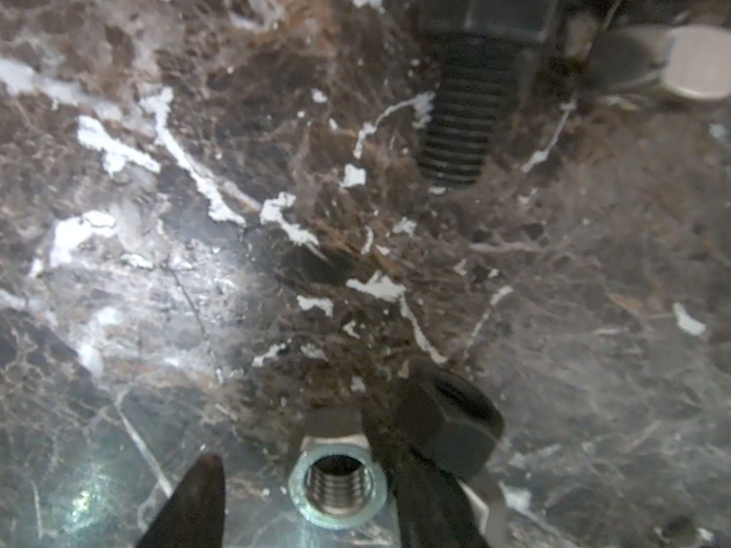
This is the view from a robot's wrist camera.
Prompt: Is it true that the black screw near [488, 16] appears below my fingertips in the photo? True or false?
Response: False.

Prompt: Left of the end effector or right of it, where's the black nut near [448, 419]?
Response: Easy: right.

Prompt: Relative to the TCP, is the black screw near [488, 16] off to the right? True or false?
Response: true

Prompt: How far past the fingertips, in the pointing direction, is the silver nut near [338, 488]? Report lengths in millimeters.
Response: That'd be 6 millimeters.

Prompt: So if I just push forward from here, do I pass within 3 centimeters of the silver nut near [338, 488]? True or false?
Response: true

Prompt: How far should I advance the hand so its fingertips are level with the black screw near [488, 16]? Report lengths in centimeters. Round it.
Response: About 1 centimeter, forward only.

